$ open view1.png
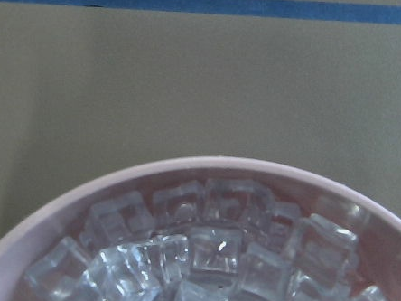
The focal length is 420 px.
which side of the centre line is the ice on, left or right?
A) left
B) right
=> A) left
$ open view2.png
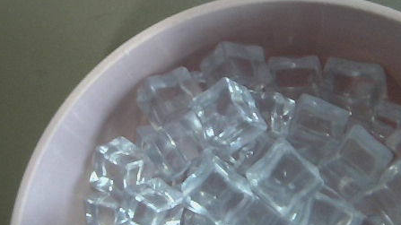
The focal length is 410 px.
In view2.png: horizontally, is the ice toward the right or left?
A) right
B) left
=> A) right
